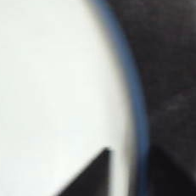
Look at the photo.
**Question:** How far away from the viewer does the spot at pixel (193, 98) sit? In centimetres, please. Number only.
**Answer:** 13.9

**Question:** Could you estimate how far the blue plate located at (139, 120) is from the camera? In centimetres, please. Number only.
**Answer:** 13.5

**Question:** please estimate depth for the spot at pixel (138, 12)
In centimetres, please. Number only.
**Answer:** 15.0

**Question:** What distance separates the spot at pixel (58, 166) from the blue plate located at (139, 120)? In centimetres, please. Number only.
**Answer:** 4.1

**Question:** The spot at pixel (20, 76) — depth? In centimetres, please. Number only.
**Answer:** 15.9

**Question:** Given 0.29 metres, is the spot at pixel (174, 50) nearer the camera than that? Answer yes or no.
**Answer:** Yes.

